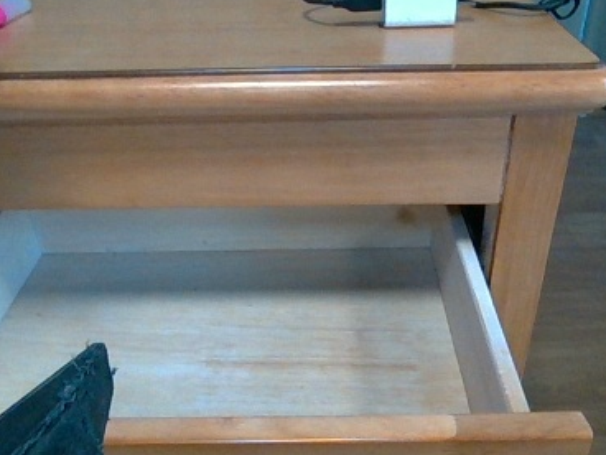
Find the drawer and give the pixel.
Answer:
[201,429]

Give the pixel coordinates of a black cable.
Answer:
[359,0]

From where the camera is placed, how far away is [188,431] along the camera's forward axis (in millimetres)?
273

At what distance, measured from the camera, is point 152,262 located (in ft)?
1.803

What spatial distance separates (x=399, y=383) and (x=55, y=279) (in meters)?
0.290

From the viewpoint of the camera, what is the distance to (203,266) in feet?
1.782

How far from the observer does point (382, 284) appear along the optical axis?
51.7 cm

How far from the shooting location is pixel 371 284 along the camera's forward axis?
0.518 meters

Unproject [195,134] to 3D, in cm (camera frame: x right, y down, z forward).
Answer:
(-6.3, -5.4, 38.4)

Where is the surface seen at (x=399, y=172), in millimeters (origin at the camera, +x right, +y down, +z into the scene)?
(58, -33, 395)

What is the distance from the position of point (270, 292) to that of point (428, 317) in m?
0.122

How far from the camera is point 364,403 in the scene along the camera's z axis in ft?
1.368

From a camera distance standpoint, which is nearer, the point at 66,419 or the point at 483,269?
the point at 66,419

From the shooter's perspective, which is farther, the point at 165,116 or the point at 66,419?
the point at 165,116

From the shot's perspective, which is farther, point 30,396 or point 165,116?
point 165,116

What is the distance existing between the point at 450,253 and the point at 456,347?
66 millimetres

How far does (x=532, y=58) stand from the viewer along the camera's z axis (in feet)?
1.221

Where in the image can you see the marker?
(4,12)

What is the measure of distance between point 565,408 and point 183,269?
1.723ft

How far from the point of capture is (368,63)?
37.1 centimetres
